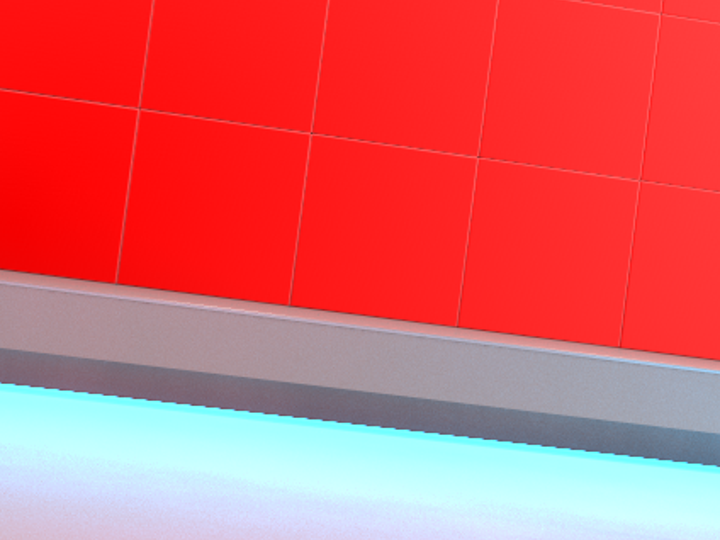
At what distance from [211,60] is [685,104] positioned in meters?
1.43

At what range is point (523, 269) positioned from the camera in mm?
4471

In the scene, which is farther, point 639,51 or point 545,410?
point 639,51

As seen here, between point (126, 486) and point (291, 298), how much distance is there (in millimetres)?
2007

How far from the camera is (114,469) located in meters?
2.48

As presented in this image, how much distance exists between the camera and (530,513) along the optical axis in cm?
267

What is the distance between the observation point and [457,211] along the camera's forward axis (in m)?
4.42

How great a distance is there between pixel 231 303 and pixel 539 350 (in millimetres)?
824

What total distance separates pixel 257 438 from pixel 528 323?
59.0 inches

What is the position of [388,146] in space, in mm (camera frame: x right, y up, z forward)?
(80, 356, 4368)

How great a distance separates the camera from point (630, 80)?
453 cm

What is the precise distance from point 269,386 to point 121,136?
936 millimetres

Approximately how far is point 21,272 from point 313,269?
83 centimetres

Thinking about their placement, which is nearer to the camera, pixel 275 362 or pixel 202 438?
pixel 202 438

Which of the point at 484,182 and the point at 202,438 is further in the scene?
the point at 484,182

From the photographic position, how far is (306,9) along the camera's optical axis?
14.1 feet

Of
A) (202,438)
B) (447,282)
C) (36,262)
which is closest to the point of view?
(202,438)

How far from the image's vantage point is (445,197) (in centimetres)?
441

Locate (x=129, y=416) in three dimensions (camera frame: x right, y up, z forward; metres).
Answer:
(-0.50, -0.32, 3.24)

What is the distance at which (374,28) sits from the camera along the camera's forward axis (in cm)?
435

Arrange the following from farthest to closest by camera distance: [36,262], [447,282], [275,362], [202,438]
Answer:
[447,282], [36,262], [275,362], [202,438]

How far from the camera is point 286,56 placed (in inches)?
169

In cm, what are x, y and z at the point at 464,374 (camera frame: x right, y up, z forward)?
(24, -25, 360)
